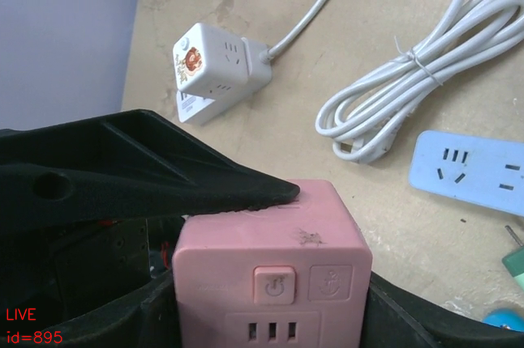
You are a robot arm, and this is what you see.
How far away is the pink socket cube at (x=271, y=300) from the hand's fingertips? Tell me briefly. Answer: Looks like 53 mm.
